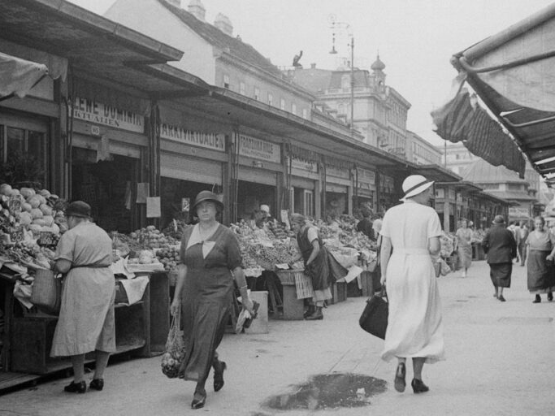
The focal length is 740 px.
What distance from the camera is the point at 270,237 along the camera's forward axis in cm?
1505

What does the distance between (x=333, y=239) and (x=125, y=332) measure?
8917 mm

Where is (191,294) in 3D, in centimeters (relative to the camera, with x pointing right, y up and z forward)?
(-77, -77, 659)

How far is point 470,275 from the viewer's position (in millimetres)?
25170

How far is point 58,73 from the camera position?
9430 millimetres

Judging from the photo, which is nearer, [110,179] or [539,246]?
[110,179]

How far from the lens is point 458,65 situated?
190 inches

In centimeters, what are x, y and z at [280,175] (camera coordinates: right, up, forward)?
(8, 80, 1813)

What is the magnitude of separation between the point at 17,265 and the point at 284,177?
37.6ft

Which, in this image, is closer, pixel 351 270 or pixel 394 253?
pixel 394 253

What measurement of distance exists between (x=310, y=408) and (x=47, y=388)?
8.69ft

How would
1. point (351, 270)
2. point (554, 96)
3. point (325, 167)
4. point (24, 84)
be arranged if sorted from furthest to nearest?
point (325, 167)
point (351, 270)
point (24, 84)
point (554, 96)

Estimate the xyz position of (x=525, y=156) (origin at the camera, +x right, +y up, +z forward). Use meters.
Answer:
(2.96, 0.62, 8.89)

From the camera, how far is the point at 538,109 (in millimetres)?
4464

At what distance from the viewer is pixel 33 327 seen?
7.22 meters

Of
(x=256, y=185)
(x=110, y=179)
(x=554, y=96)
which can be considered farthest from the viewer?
(x=256, y=185)

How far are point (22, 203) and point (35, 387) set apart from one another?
7.14 feet

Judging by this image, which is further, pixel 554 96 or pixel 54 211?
pixel 54 211

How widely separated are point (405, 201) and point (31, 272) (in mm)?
3733

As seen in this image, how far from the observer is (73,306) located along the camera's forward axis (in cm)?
689

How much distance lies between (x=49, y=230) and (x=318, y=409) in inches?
150

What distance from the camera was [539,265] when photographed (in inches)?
610

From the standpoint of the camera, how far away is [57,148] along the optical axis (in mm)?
10060
